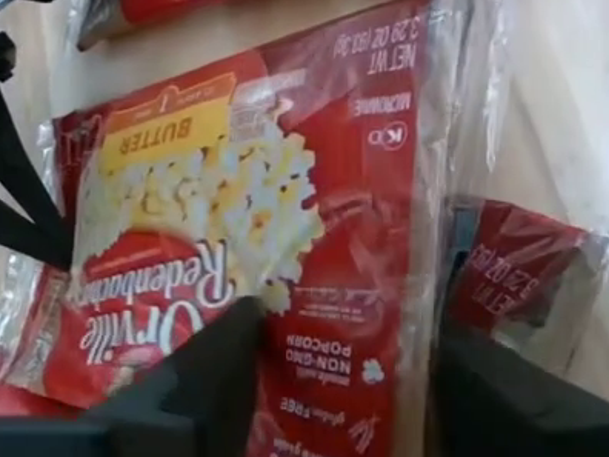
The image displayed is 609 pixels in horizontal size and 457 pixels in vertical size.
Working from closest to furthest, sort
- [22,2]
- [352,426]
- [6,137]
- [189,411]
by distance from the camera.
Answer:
[189,411], [352,426], [6,137], [22,2]

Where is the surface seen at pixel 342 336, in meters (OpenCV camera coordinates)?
(0.007, 0.020, 0.092)

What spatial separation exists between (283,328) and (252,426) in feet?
0.072

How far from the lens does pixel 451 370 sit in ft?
0.251

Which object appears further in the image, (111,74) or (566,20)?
(111,74)

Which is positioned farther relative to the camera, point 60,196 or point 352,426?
point 60,196

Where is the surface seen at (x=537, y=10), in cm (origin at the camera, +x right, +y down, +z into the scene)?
(5.4, -5.0, 11.8)

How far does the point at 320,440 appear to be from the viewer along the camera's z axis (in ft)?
0.303

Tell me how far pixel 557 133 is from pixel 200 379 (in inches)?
3.62

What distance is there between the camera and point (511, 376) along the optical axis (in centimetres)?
7.0

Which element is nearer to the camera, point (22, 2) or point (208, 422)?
point (208, 422)

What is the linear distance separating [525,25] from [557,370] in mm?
77

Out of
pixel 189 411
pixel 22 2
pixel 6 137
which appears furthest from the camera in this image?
pixel 22 2

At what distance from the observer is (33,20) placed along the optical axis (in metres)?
0.210

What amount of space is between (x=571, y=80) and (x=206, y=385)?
101 millimetres

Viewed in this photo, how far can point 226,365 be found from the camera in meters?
0.073

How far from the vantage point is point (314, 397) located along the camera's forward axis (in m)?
0.093

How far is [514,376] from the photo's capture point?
0.230 feet

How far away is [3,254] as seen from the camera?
206 mm

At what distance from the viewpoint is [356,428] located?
90 mm

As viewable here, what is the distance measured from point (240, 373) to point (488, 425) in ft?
0.121

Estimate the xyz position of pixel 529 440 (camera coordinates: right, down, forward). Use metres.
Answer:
(0.026, 0.024, 0.057)

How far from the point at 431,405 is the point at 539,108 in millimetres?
71
